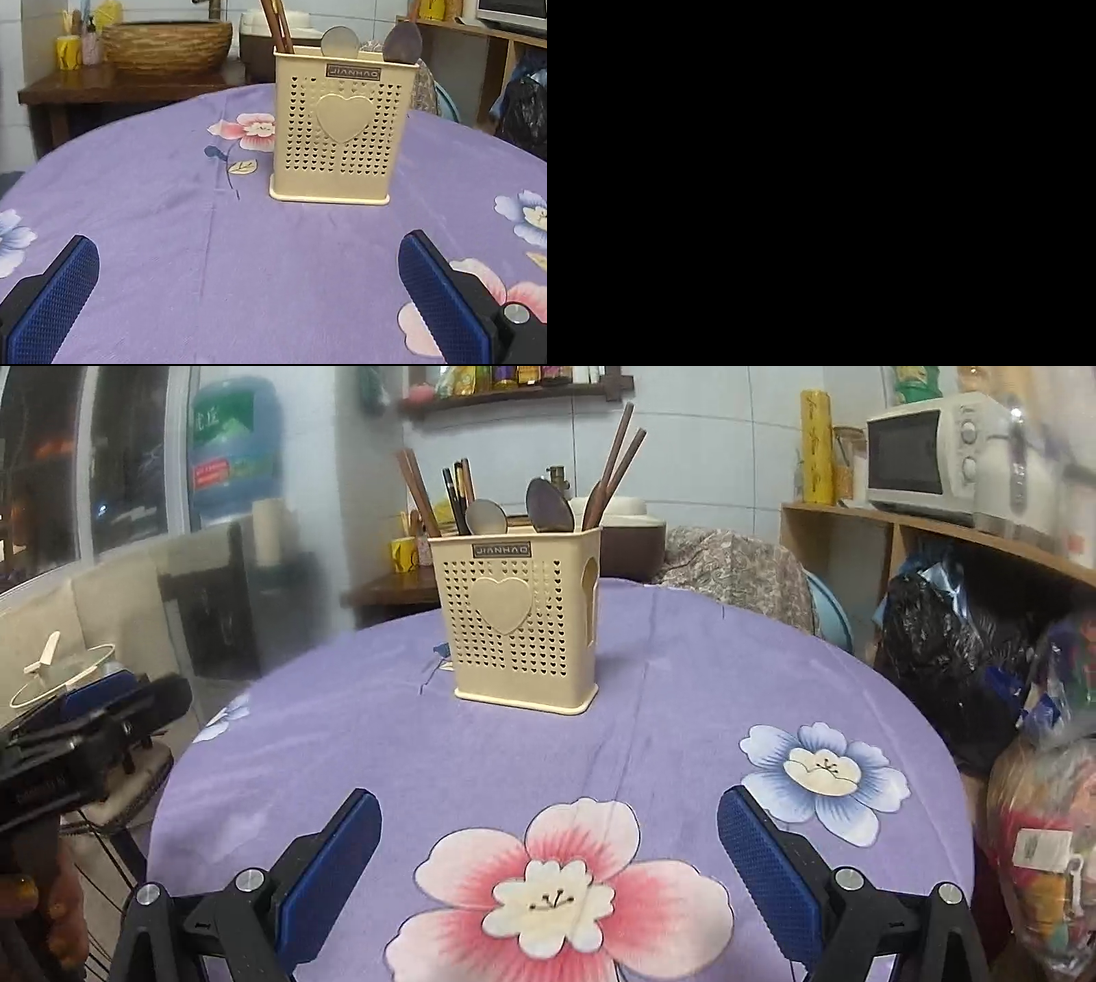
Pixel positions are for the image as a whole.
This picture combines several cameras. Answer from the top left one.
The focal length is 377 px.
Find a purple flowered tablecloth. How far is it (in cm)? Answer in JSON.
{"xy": [248, 299], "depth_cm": 25.4}
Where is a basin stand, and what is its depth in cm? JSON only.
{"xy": [94, 86], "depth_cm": 90.4}
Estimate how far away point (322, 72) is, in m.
0.342
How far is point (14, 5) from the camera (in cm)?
82.6
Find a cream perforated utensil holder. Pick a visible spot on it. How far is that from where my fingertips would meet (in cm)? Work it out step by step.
Where the fingertips would meet: at (247, 227), depth ~ 13.1 cm
Cream perforated utensil holder: at (338, 135), depth ~ 36.2 cm
Forward = object depth - fingertip depth = 36.2 - 13.1 = 23.1 cm
Right of the fingertips ~ 8.8 cm
Down from the fingertips ~ -2.9 cm
Total distance = sqrt(forward**2 + right**2 + down**2) = sqrt(23.1**2 + 8.8**2 + (-2.9)**2) = 24.9 cm
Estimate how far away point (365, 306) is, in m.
0.245
